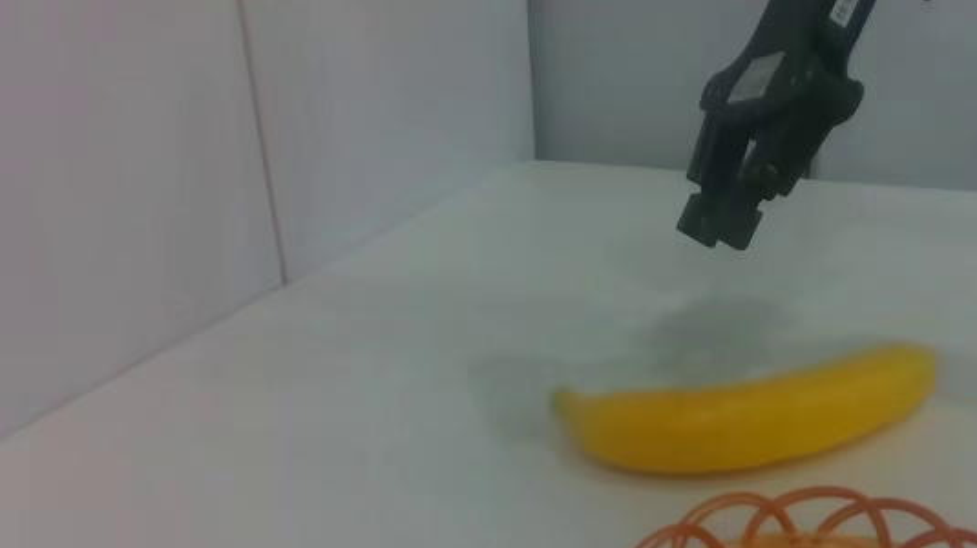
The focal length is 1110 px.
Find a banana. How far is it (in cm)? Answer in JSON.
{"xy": [800, 413], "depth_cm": 47.8}
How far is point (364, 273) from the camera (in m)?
0.733
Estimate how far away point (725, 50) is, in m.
0.918
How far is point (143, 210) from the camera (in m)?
0.595
